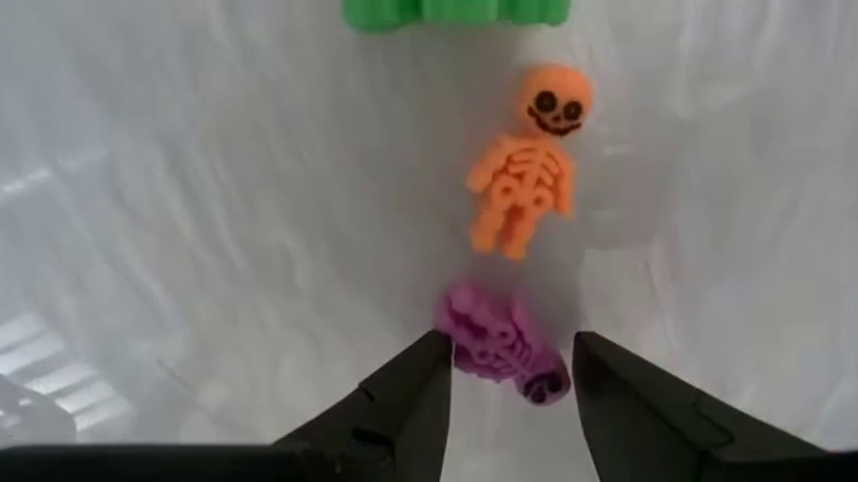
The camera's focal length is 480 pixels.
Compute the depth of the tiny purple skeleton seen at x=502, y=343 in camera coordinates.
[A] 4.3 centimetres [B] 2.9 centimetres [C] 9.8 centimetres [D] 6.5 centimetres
C
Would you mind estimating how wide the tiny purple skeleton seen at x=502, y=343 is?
1.8 centimetres.
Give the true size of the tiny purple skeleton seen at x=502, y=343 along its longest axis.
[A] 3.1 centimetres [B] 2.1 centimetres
A
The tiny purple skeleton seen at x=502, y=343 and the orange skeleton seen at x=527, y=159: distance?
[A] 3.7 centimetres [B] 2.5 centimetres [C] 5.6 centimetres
A
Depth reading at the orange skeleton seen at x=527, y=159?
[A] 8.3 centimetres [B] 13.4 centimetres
A
